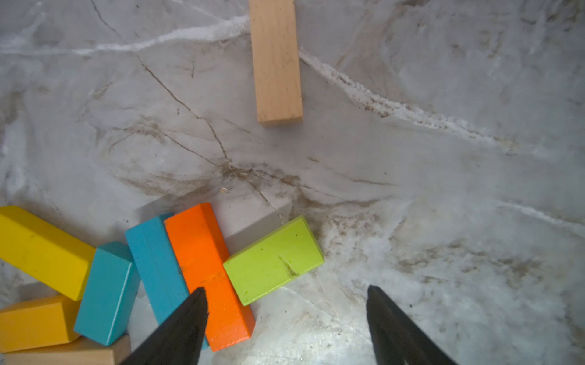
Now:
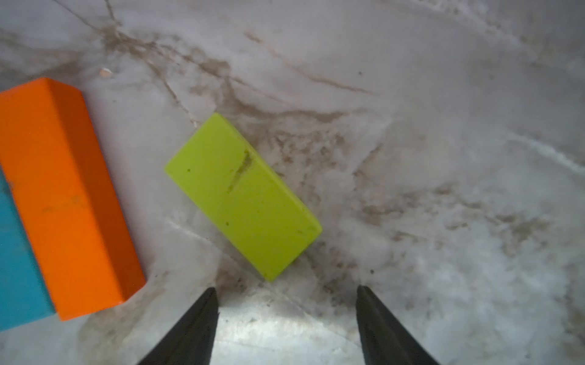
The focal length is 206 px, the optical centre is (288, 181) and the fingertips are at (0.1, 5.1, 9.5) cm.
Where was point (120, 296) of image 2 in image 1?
[247, 334]
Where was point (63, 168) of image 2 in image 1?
[211, 256]
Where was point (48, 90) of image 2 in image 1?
[201, 211]
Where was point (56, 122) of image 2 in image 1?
[206, 229]
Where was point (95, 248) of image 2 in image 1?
[232, 304]
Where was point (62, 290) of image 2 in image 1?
[213, 332]
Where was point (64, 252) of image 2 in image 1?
[213, 307]
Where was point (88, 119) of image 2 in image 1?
[216, 220]
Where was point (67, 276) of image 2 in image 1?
[215, 322]
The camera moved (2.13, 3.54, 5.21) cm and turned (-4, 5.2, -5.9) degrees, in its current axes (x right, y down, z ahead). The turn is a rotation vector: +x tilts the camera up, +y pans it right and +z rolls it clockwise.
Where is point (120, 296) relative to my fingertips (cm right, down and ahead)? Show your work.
Match in image 1: (247, 334)
Lens distortion: small
Without the rotation = (247, 334) rotated by (4, -5.2, 5.9) degrees = (215, 310)
Shift in x = 215 - 120 = 95 px
Pixels from centre = 215 - 288 = -73 px
Depth = (focal length × move right - pixels from centre × move ahead) / shift = (206 × 2.13 - (-73) × 5.21) / 95 = (438.78 - (-380.33)) / 95 = 819.11 / 95 = 8.6 cm
Right of the camera ≈ -7.1 cm
Down from the camera ≈ 4.5 cm
From the fingertips = (right, down, depth) - fingertips = (-7.1, 4.5, 8.6) - (0.1, 5.1, 9.5) = (-7.2, -0.6, -0.9) cm
Is that point where the fingertips would close? no
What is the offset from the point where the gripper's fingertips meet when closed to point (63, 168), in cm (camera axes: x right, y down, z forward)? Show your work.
Match in image 1: (211, 256)
Lens distortion: small
Without the rotation = (211, 256) rotated by (4, -5.2, 5.9) degrees = (184, 233)
Shift in x = 184 - 63 = 121 px
Pixels from centre = 184 - 288 = -104 px
Depth = (focal length × move right - pixels from centre × move ahead) / shift = (206 × 2.13 - (-104) × 5.21) / 121 = (438.78 - (-541.84)) / 121 = 980.62 / 121 = 8.1 cm
Right of the camera = (x - centre x) × depth / focal length = (63 - 288) × 8.1 / 206 = -8.8 cm
Down from the camera = (y - centre y) × depth / focal length = (168 - 181) × 8.1 / 206 = -0.5 cm
From the fingertips = (right, down, depth) - fingertips = (-8.8, -0.5, 8.1) - (0.1, 5.1, 9.5) = (-8.9, -5.6, -1.4) cm
Is that point where the fingertips would close? no
